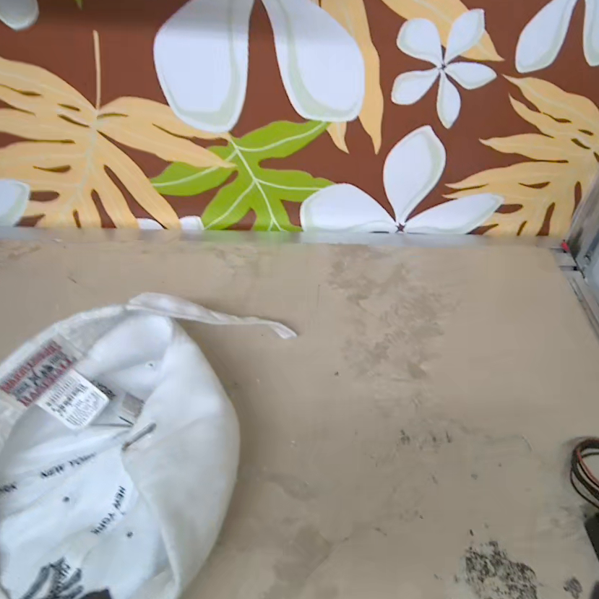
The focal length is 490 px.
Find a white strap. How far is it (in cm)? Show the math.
Location: (161, 304)
Edges: (133, 298), (296, 334)
Span in the image = sqrt((296 - 133)^2 + (334 - 298)^2) = 167 px
Real span: about 13.6 cm
Depth = focal length * real span / span in the image = 490 * 13.6 / 167 = 39.9 cm
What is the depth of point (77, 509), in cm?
31.6
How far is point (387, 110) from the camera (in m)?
0.473
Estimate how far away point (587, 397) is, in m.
0.418
